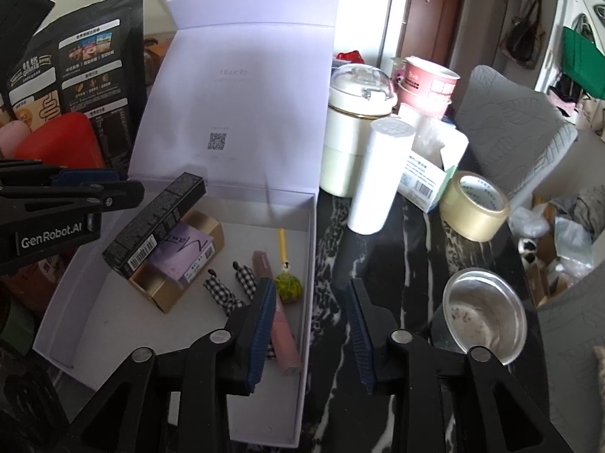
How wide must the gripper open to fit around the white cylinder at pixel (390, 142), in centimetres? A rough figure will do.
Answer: 4 cm
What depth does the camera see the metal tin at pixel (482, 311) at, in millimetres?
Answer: 226 mm
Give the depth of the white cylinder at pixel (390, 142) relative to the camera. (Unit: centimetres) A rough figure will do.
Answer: 23 cm
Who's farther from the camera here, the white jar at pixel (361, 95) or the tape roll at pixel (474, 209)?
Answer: The tape roll
